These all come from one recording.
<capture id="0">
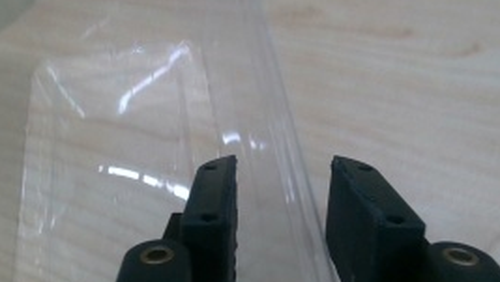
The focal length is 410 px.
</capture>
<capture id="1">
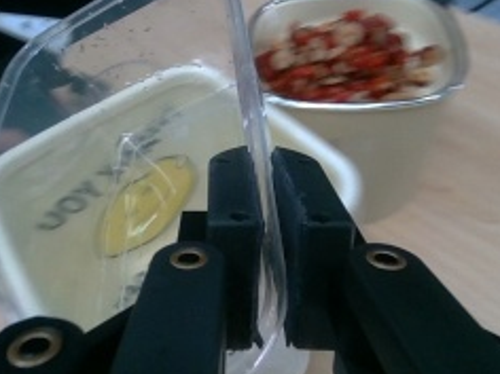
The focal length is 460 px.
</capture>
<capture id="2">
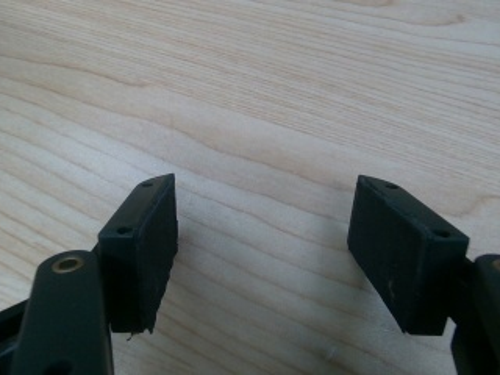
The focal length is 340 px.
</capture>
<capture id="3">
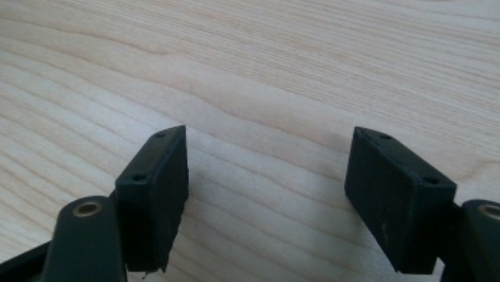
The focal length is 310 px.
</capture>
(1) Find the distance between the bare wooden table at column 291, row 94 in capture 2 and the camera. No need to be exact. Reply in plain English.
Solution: I'd estimate 14 cm.
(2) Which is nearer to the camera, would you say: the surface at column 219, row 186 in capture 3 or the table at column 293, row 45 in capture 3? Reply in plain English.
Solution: The surface at column 219, row 186 in capture 3 is the nearer one.
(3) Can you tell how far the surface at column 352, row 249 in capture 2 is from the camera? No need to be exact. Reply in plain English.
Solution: The camera is 11 cm from the surface at column 352, row 249 in capture 2.
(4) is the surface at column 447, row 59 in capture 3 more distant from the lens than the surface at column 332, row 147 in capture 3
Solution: yes
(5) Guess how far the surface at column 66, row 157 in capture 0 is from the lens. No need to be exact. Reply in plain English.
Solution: Close to 17 cm.
